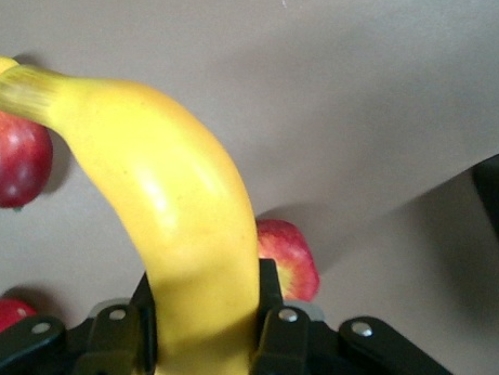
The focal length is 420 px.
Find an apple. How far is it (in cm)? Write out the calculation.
Location: (281, 241)
Edges: (265, 219), (312, 300)
Span in pixels = √((312 − 265)² + (300 − 219)²) = 94 px
Physical span ≈ 6.9 cm
Distance = focal length × physical span ÷ span in pixels = 420 × 6.9 ÷ 94 = 30.8 cm
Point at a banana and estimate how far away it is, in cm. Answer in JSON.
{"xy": [171, 181], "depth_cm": 11.2}
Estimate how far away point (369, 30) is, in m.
0.354
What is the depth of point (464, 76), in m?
0.354
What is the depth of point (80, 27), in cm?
36.1
